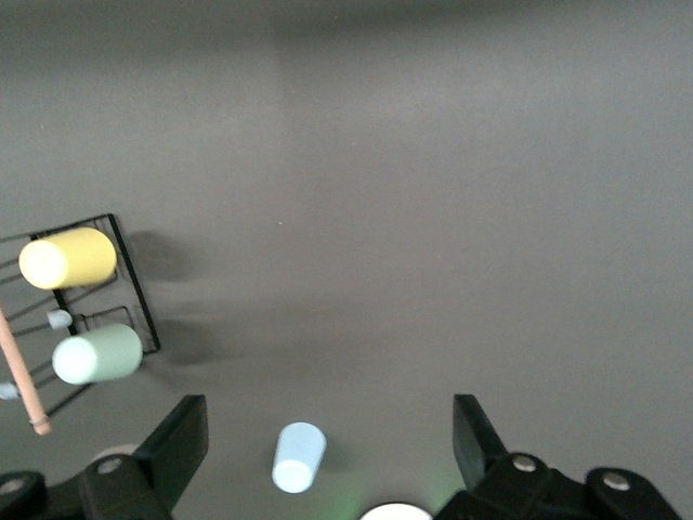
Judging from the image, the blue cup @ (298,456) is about 0.11 m long.
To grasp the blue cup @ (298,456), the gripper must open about 0.07 m.
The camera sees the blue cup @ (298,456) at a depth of 0.61 m.
